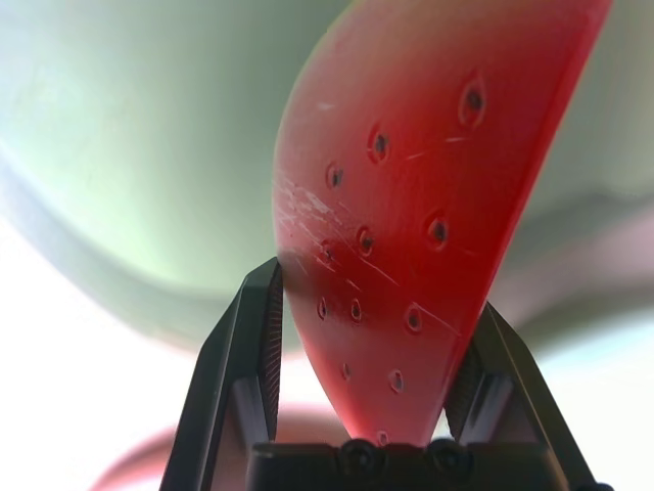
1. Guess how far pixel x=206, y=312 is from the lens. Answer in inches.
7 inches
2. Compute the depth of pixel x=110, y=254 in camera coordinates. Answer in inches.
6 inches
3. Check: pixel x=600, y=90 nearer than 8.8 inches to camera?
Yep
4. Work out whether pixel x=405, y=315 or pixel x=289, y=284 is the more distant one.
Pixel x=289, y=284
